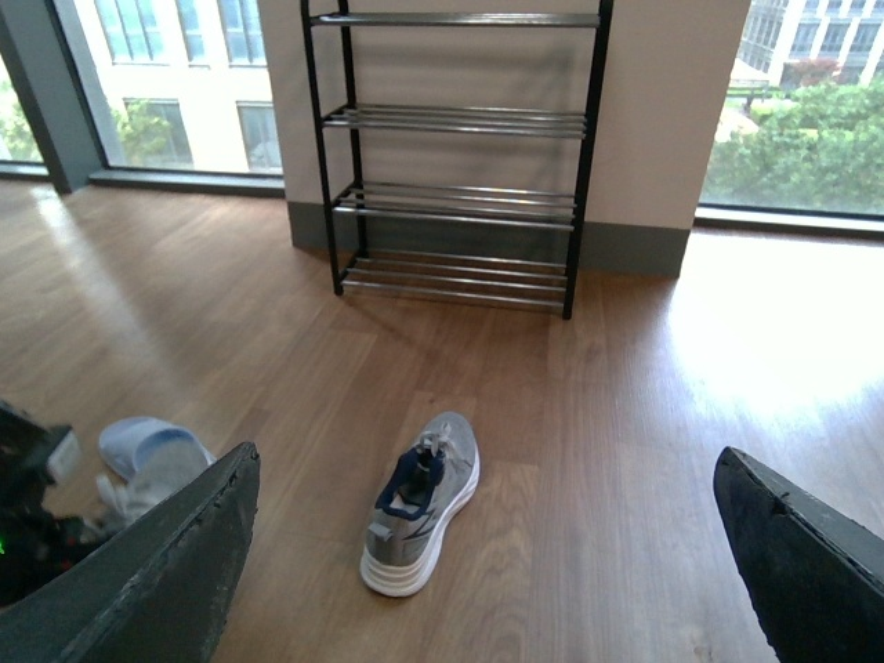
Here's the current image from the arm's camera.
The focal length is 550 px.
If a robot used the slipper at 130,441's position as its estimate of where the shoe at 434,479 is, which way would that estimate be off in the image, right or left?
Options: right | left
left
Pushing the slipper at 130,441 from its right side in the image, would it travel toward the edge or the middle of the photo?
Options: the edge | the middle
the edge
